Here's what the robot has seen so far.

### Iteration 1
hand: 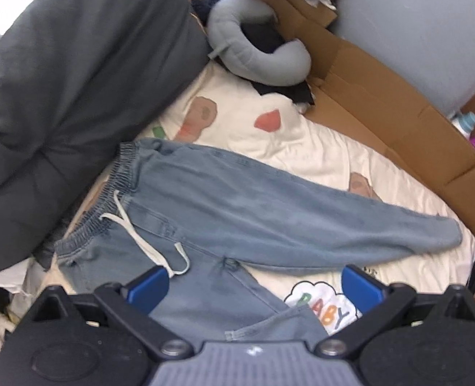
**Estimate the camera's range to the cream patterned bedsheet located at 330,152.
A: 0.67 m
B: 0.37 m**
A

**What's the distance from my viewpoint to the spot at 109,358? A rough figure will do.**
0.05 m

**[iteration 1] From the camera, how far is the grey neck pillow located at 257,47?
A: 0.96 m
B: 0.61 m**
B

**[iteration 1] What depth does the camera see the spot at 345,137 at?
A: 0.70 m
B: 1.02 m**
A


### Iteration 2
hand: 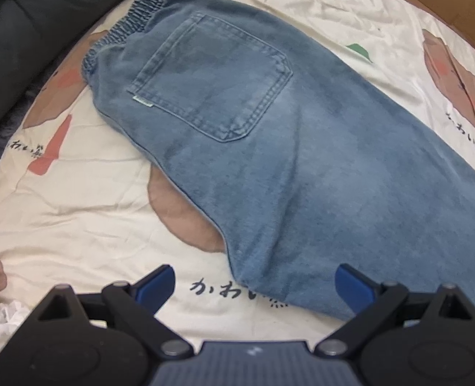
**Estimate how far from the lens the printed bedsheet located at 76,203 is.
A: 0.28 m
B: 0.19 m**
A

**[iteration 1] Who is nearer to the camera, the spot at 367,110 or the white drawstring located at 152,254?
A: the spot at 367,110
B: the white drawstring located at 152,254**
B

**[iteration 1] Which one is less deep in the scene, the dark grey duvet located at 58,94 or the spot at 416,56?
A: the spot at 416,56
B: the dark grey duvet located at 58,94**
B

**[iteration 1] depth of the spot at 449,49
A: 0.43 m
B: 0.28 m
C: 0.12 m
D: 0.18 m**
A

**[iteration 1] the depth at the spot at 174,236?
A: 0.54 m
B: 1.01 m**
A

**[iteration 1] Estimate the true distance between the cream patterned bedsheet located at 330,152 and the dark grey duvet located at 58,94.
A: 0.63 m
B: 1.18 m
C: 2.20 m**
A

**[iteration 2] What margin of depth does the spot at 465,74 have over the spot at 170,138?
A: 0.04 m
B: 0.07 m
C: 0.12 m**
B

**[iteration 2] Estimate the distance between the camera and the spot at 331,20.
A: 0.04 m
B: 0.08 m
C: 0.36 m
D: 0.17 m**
C

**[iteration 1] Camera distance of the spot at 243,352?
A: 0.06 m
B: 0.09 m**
A

